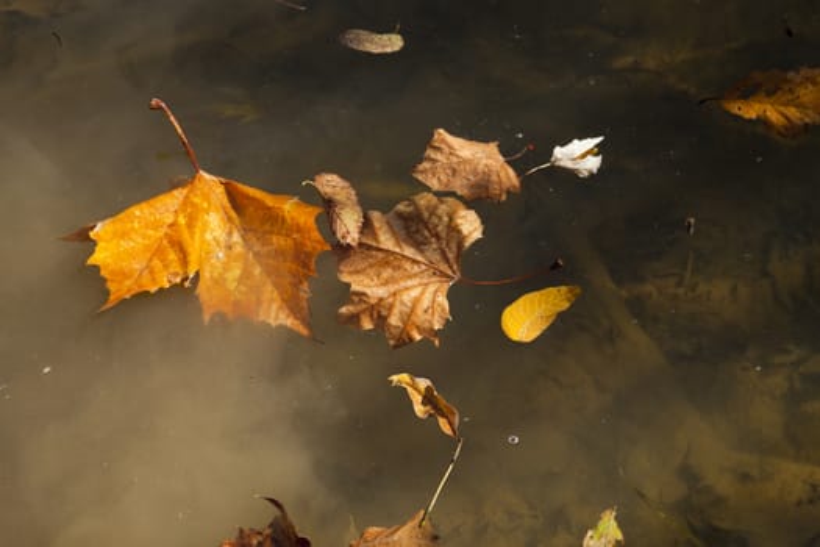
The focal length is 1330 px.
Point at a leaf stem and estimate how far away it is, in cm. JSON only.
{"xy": [517, 277], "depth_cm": 84.2}
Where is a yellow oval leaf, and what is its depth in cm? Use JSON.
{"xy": [536, 311], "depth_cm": 82.8}
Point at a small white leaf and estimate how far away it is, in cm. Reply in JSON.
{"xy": [578, 157], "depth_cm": 87.7}
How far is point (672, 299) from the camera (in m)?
0.836
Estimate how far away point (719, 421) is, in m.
0.801
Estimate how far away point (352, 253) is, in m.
0.841
